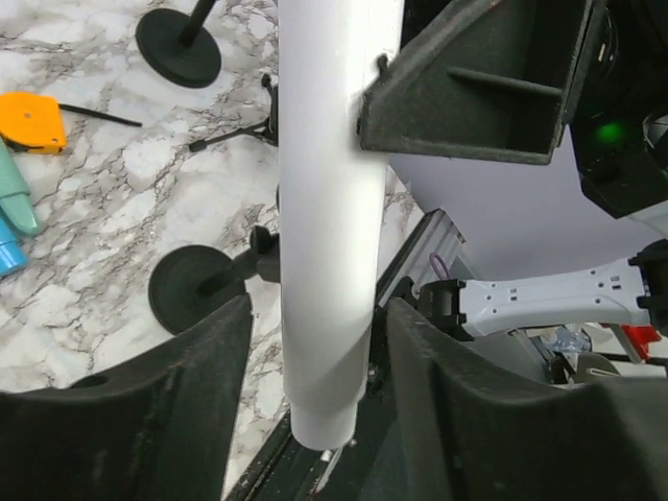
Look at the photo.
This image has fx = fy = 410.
Query: Give me the range from the camera to the surface at <112, 320>. Answer in millimetres. No need to be exact. Return JSON.
Result: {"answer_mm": 401}
Query: Report the point-to-point distance between the surface at <423, 435> and the surface at <320, 418>. Answer in millimetres. No need to be exact. Return JSON.
Result: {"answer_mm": 61}
Query: Relative to the surface at <222, 421>, how far back does the surface at <607, 371> sit in millimetres? No need to be exact. Return JSON.
Result: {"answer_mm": 921}
Query: What distance is the surface at <496, 176> from the camera at in millimetres? No need to be exact. Return JSON.
Result: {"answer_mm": 736}
Query: Judge whether the surface at <423, 435> lies more than 40 mm away from the camera. Return JSON.
Result: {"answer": true}
